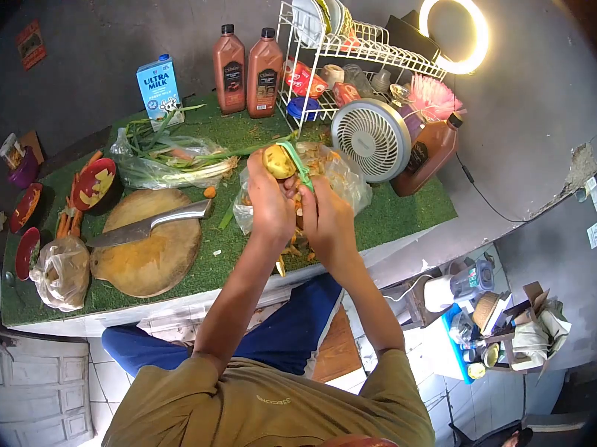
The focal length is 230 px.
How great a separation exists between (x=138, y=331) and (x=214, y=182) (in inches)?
23.11

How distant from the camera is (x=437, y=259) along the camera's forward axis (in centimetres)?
78.5

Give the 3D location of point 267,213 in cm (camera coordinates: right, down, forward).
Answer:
(-3.7, -1.3, 27.5)

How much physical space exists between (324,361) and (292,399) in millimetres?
915

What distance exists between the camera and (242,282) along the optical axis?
28.4 cm

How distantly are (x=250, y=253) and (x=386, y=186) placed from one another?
0.421 m

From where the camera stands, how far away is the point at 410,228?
516 mm

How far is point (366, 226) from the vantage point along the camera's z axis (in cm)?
49.7

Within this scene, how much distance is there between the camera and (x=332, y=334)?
106.1 centimetres

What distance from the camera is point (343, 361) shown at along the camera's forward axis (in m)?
0.992

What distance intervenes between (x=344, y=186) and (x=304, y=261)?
0.161m

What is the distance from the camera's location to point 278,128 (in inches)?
22.61

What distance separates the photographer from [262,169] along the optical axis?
27.7cm

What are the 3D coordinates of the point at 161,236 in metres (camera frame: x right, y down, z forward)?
(-0.264, 0.024, 0.385)

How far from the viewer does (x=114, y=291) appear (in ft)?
1.063

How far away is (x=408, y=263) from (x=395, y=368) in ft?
2.460

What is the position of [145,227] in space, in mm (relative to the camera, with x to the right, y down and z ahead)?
(-297, 6, 376)
